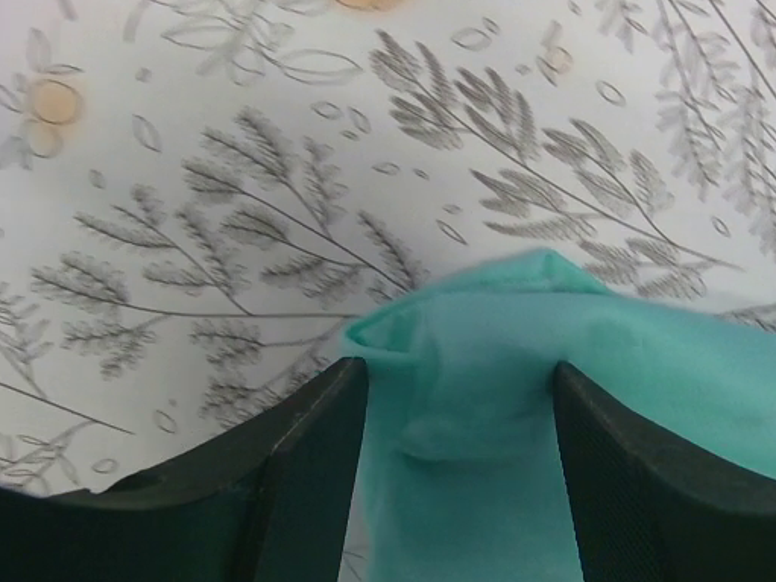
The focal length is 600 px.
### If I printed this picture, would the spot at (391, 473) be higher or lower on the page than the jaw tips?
In the picture, the spot at (391, 473) appears lower than the jaw tips.

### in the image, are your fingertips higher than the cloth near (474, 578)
Yes.

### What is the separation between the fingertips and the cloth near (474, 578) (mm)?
It measures 58 millimeters.

